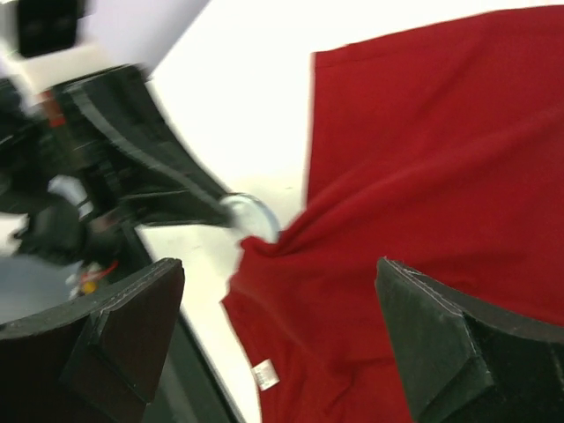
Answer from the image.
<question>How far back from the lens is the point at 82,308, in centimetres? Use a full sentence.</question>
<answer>In camera coordinates, the point at 82,308 has a depth of 8.6 centimetres.</answer>
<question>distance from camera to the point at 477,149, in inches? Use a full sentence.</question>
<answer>From the viewpoint of this photo, the point at 477,149 is 13.6 inches away.</answer>
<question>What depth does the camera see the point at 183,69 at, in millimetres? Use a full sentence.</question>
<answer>The distance between the lens and the point at 183,69 is 629 millimetres.</answer>
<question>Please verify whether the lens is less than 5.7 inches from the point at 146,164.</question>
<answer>No.</answer>
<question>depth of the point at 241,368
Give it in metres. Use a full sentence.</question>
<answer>The point at 241,368 appears at a camera distance of 0.394 metres.</answer>
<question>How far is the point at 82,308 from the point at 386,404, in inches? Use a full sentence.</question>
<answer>Measured in 3D, the distance from the point at 82,308 to the point at 386,404 is 12.1 inches.</answer>
